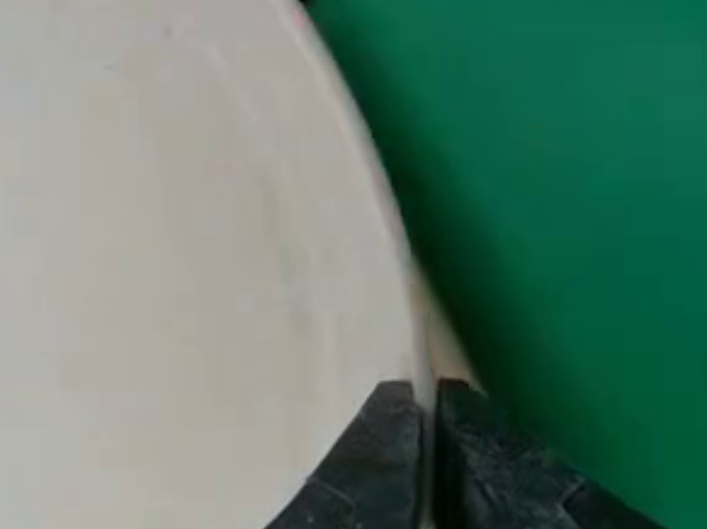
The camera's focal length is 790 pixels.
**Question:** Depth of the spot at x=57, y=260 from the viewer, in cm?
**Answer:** 14.1 cm, roughly.

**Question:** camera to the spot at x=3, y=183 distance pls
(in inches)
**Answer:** The camera is 5.5 in from the spot at x=3, y=183.

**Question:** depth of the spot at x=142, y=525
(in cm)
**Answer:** Approximately 14.4 cm.

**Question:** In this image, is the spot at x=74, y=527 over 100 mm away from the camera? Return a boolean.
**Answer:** True

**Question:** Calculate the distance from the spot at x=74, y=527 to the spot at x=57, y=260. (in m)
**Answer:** Approximately 0.051 m.

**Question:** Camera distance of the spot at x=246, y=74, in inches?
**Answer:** 4.8 in.

